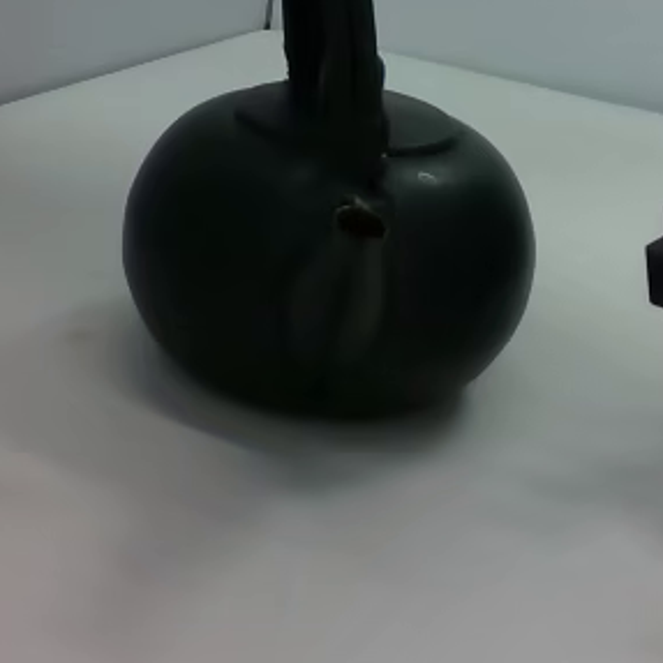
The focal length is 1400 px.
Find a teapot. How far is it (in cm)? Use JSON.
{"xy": [333, 241], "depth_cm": 39.4}
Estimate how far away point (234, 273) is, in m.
0.409
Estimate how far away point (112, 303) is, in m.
0.510
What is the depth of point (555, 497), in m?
0.413
